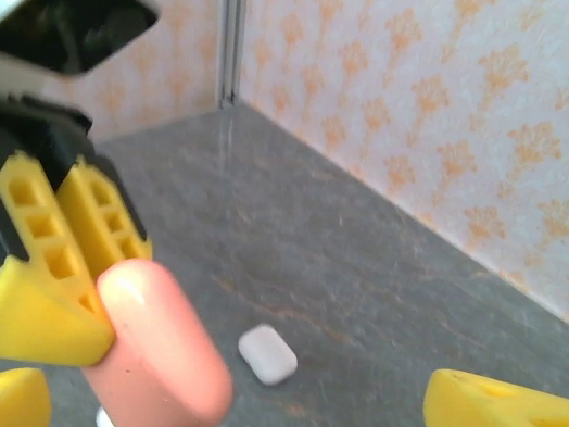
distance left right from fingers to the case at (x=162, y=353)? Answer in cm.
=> It comes to 2.2 centimeters to the left.
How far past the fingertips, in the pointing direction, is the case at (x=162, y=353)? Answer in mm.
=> That'd be 28 millimeters.
